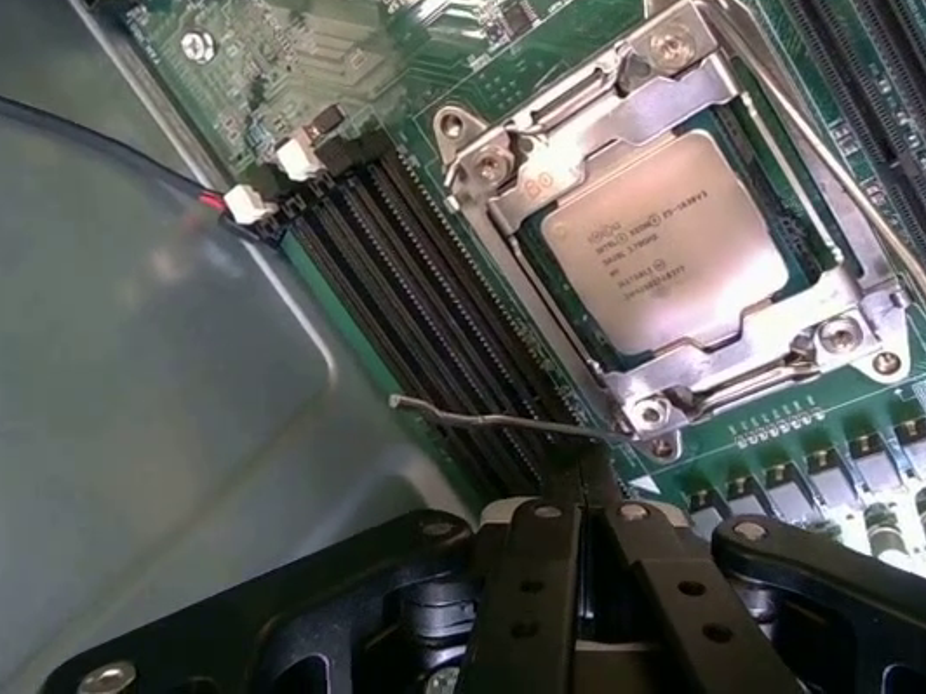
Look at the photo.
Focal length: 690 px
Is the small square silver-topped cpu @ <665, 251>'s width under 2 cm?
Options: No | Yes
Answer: No
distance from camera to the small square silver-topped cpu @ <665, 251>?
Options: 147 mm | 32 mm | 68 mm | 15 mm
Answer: 147 mm
